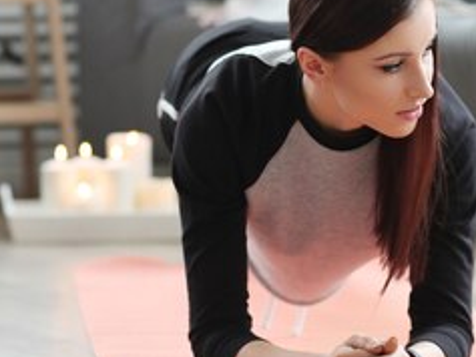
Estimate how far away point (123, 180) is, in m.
3.89
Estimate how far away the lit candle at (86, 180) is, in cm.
388.3
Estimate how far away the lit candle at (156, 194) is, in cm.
390.4
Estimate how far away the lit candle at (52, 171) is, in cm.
389.3
